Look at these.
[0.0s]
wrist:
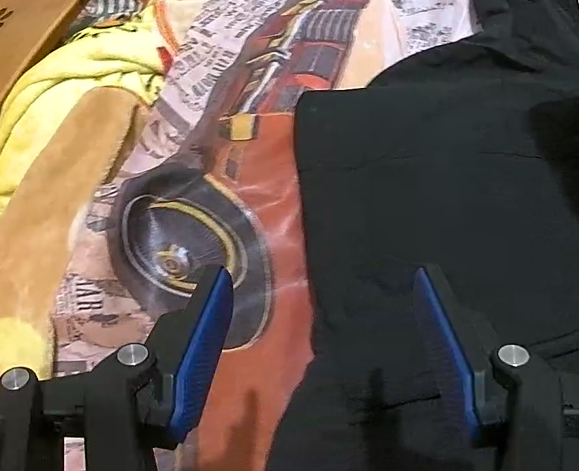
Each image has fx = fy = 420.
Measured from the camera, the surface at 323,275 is 9.3 inches away.
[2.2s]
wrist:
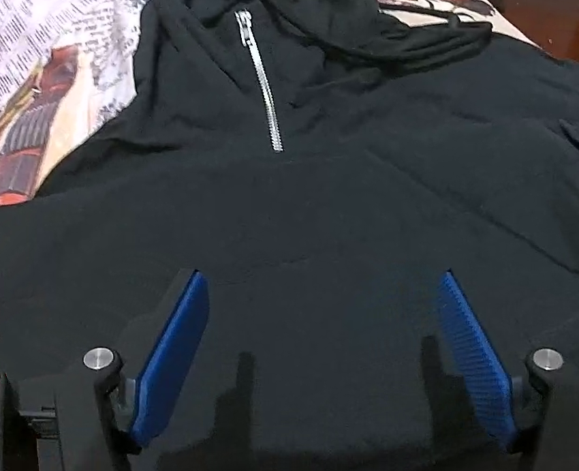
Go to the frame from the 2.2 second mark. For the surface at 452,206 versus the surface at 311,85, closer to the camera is the surface at 452,206.
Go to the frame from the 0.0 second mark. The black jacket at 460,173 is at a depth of 9.5 inches.
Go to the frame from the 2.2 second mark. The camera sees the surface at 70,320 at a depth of 8.6 inches.
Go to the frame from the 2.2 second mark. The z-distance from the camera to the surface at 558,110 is 9.0 inches.
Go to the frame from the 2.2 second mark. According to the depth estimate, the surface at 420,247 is 7.9 inches from the camera.
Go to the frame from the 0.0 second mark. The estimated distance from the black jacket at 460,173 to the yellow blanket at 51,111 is 12.3 inches.
